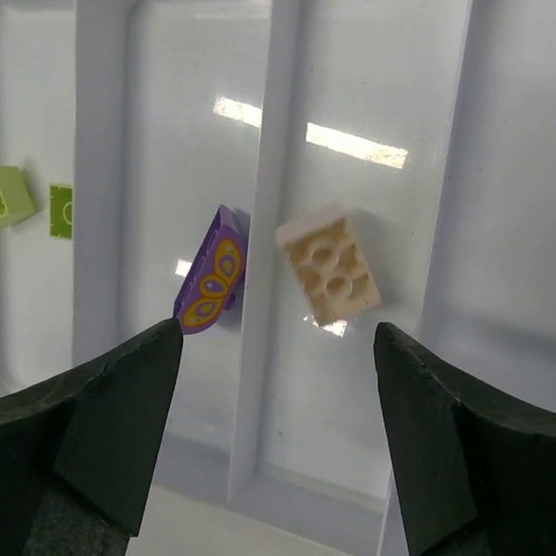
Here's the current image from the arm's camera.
Prompt: Scanning the image right to left, which of the purple lego at pixel (214, 277) or the tan lego at pixel (322, 249) would the arm reach last?
Response: the purple lego

Prompt: Would the left-right distance between the purple lego at pixel (214, 277) and the tan lego at pixel (322, 249) start shrinking if the purple lego at pixel (214, 277) rolled toward the right of the picture?
Response: yes

Prompt: Would cropping away the left half of the photo leave the part of the white tray at pixel (492, 116) in it?
Response: yes

